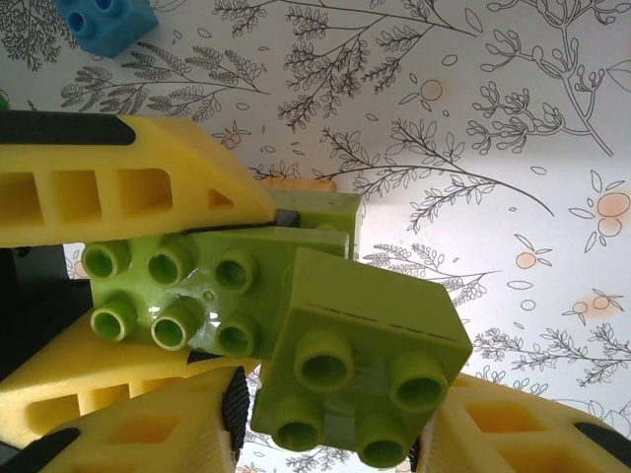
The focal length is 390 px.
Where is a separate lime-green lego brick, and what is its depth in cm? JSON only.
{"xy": [373, 347], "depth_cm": 6.4}
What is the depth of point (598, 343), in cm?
18.3
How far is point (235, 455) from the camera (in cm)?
8.4
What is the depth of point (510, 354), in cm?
19.2
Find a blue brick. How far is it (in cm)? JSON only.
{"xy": [105, 27], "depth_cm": 16.4}
